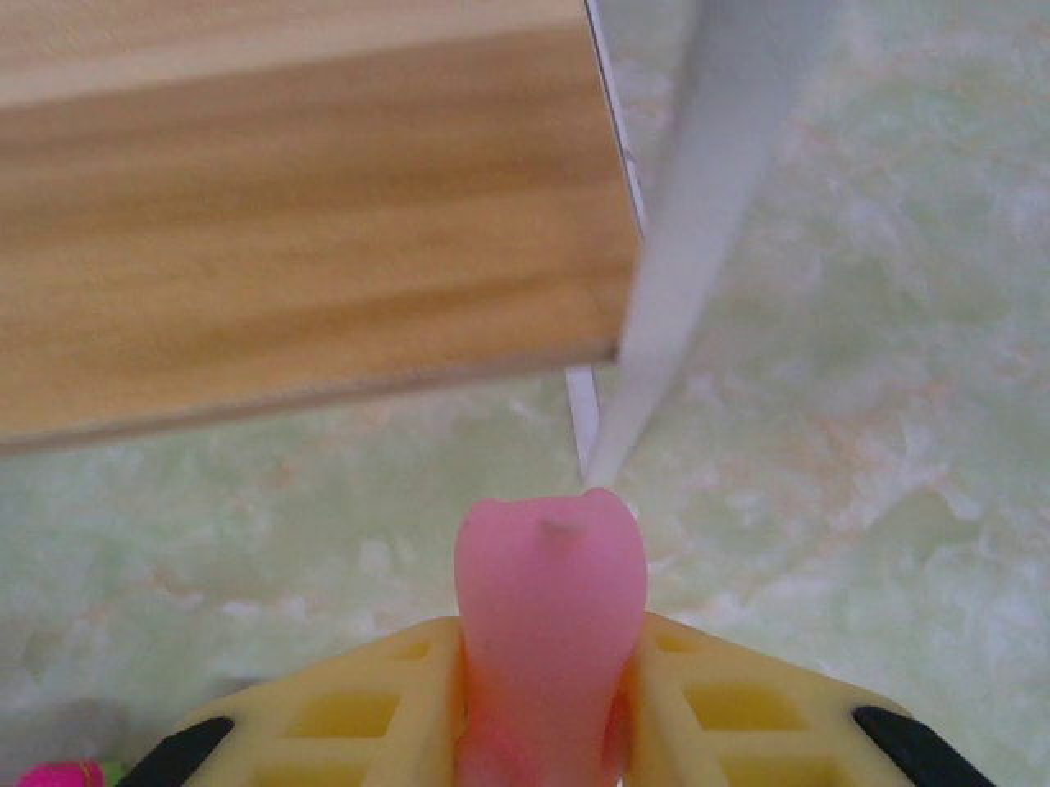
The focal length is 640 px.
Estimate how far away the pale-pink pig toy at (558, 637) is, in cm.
8.0
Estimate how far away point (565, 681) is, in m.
0.076
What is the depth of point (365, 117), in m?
0.136
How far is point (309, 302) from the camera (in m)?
0.123
